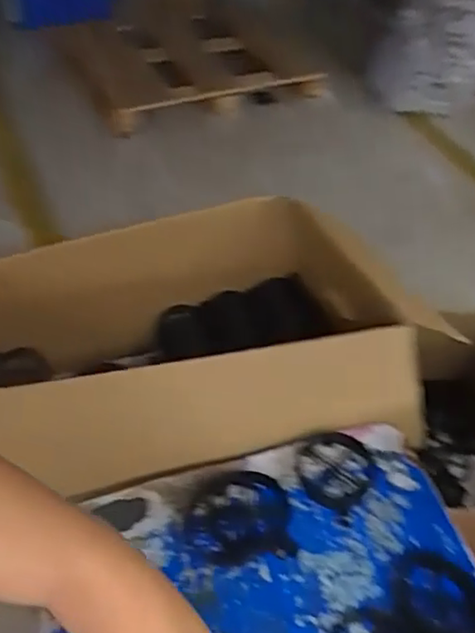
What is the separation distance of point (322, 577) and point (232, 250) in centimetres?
64.5

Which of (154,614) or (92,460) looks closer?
(154,614)

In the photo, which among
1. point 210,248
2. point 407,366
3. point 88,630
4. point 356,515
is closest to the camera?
point 88,630

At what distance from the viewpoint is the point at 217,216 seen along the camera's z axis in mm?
1130

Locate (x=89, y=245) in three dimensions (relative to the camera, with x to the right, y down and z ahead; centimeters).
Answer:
(-28.0, -13.3, 117.4)

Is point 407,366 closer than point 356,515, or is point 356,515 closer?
point 356,515

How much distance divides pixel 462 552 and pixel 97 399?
0.502 meters

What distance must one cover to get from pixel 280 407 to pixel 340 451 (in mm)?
106

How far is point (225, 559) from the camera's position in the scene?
2.357 feet

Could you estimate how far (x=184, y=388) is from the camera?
2.806 feet

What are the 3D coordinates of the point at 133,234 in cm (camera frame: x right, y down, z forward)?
(-19.6, -15.5, 117.2)

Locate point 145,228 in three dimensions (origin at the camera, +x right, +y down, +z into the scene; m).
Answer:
(-0.173, -0.166, 1.173)

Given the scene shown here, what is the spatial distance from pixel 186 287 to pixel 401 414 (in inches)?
20.56

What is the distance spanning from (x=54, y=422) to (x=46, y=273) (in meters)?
0.444

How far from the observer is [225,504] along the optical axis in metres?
0.765

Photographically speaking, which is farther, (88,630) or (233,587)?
(233,587)

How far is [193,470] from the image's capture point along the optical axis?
0.809 metres

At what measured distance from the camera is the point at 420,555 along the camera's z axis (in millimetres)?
723

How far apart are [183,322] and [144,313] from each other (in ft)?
0.270

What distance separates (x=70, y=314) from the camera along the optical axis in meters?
1.243

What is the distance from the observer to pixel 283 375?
872 mm

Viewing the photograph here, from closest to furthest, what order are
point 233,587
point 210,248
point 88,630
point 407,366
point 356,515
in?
1. point 88,630
2. point 233,587
3. point 356,515
4. point 407,366
5. point 210,248

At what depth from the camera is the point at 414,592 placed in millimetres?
687
